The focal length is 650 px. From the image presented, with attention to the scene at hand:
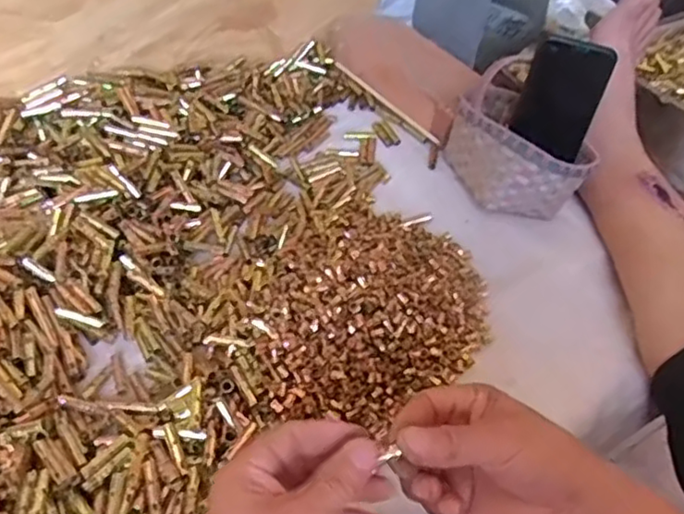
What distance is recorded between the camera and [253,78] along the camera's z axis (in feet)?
2.63

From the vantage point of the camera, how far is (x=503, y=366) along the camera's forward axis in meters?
0.57

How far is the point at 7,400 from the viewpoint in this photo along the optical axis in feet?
1.58

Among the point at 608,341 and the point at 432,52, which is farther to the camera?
the point at 432,52

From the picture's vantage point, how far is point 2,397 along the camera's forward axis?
18.98 inches

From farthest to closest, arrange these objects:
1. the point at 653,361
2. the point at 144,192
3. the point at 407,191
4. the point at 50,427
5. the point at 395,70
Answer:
the point at 395,70
the point at 407,191
the point at 144,192
the point at 653,361
the point at 50,427

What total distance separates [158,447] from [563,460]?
28.6cm

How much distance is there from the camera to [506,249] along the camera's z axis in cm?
64.1

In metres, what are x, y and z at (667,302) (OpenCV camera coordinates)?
(0.283, 0.040, 0.563)

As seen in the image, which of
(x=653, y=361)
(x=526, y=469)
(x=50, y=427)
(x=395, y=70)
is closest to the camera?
(x=526, y=469)

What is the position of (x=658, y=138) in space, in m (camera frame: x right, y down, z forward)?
(0.457, -0.172, 0.935)

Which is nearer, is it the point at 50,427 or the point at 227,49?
the point at 50,427

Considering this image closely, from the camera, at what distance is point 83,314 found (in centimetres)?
56.5

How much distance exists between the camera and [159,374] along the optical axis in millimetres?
545

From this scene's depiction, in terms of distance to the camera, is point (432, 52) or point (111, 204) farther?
point (432, 52)

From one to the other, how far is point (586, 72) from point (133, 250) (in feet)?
1.50

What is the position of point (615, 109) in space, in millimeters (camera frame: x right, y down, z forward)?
(288, -155, 682)

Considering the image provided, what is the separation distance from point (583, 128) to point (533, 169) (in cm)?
6.9

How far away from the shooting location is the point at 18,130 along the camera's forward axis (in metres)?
0.67

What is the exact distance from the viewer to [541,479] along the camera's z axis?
38.4 centimetres

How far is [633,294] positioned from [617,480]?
258mm

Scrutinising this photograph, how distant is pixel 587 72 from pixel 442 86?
18.1cm

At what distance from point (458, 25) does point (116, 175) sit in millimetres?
612
